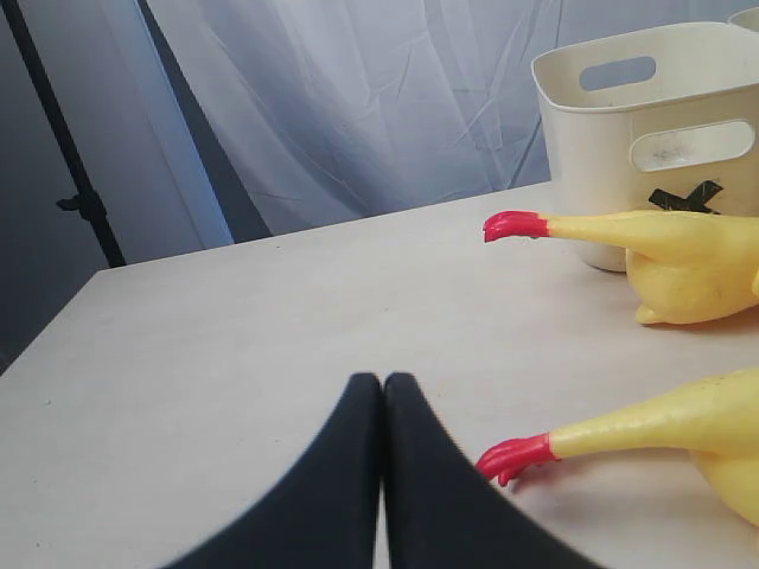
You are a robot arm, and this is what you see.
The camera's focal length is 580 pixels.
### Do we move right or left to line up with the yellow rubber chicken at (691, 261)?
right

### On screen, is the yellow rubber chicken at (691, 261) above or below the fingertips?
above

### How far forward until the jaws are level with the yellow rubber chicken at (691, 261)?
25.5 cm

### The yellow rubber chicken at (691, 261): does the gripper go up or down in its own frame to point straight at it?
down

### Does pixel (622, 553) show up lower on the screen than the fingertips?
yes

